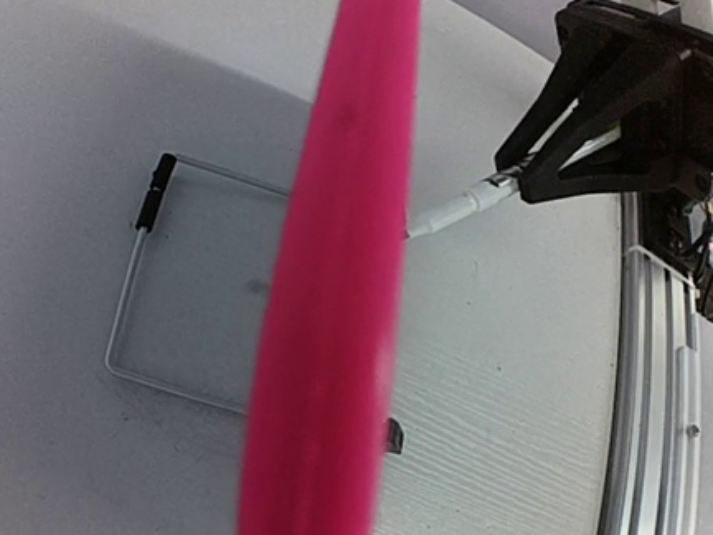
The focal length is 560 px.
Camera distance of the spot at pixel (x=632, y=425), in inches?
The camera is 15.4 inches from the spot at pixel (x=632, y=425).
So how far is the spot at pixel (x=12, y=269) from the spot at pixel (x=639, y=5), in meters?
Approximately 0.356 meters.
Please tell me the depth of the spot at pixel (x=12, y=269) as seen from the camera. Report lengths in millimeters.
Roughly 283 millimeters.
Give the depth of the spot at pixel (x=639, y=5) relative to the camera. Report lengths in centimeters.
Maybe 21.8 centimeters.
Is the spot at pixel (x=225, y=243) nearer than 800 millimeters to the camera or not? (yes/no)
Yes.
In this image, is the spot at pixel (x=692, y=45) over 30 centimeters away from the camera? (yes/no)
No.
